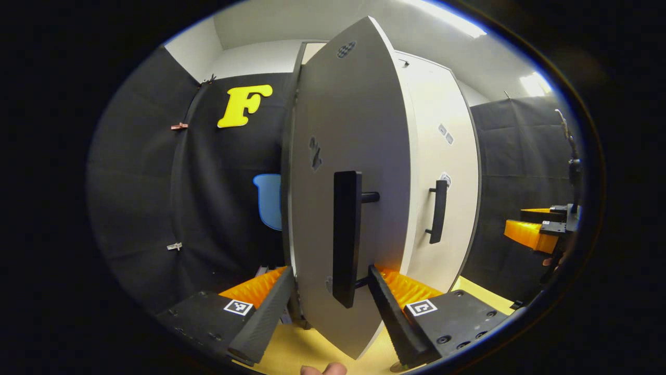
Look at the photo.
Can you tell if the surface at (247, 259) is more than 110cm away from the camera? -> no
